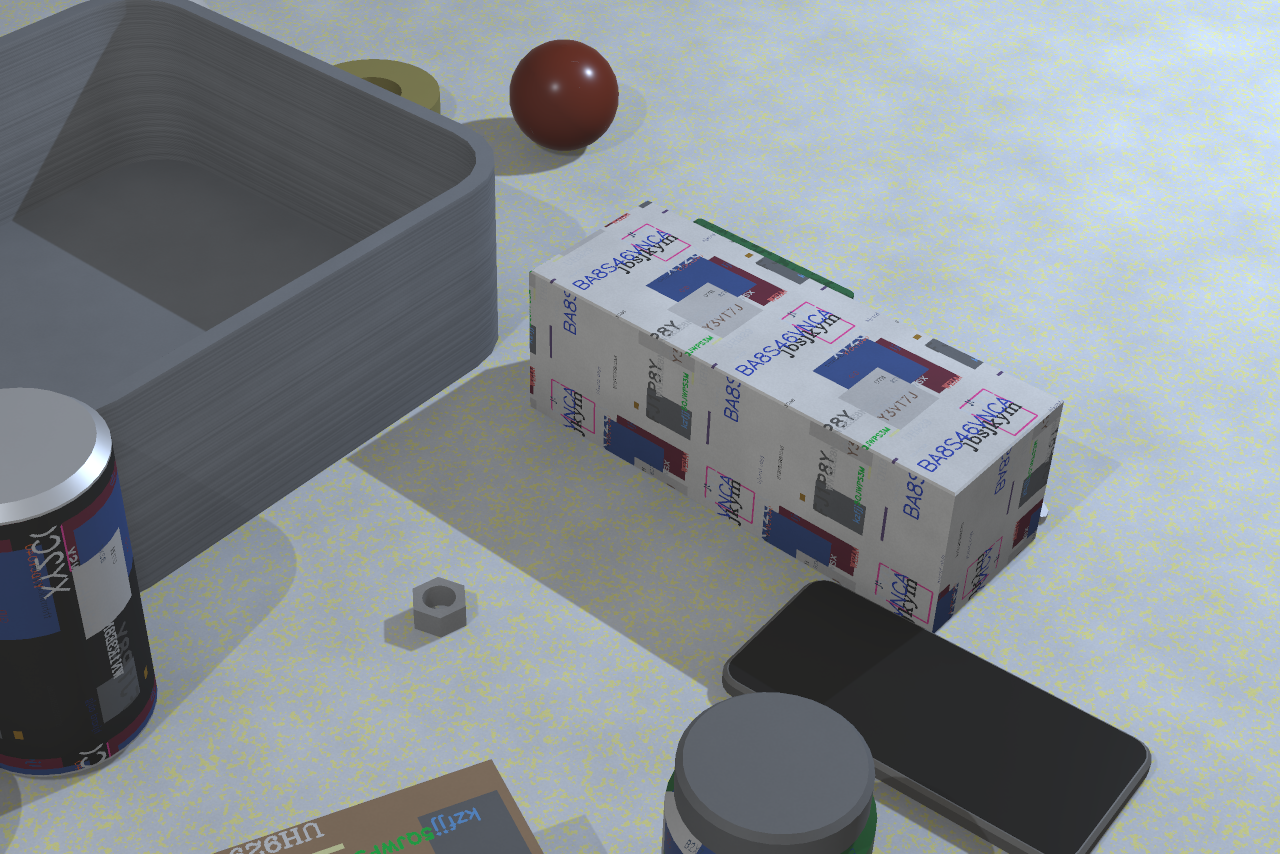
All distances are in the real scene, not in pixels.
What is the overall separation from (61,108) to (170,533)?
0.28 m

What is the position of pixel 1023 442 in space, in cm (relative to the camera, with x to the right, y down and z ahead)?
(14.0, 0.6, 71.1)

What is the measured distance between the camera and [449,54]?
1067 millimetres

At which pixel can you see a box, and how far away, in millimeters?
(792,410), 717 millimeters

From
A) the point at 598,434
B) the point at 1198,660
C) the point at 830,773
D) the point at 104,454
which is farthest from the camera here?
the point at 598,434

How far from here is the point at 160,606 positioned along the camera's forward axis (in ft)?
2.38

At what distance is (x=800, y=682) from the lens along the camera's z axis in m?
0.69

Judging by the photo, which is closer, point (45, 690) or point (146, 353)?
point (45, 690)

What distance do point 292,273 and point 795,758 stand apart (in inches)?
17.17

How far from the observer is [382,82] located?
1.01m

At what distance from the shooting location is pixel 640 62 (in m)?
1.07

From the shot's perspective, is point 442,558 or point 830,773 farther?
point 442,558

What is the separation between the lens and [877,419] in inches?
28.07

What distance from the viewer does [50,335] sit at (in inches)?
33.52

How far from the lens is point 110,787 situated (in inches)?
25.92

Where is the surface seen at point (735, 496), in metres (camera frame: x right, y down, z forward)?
(0.037, 0.027, 0.763)

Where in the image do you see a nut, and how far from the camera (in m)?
[437,597], 0.728 m

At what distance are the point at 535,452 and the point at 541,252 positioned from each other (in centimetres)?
14.8

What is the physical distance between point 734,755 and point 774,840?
0.03 m
